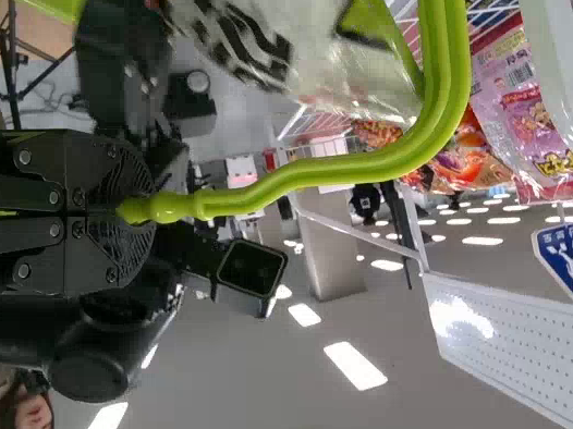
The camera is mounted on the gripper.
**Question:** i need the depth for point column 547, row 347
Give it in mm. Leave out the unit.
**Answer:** 587

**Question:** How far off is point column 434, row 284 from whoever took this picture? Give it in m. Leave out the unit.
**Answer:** 0.875

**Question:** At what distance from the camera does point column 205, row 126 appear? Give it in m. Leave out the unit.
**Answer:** 3.182

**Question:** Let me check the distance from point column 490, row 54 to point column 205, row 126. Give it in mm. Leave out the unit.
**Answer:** 2888

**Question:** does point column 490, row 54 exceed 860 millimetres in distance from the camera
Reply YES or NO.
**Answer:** NO

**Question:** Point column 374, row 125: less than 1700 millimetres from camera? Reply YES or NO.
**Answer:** YES

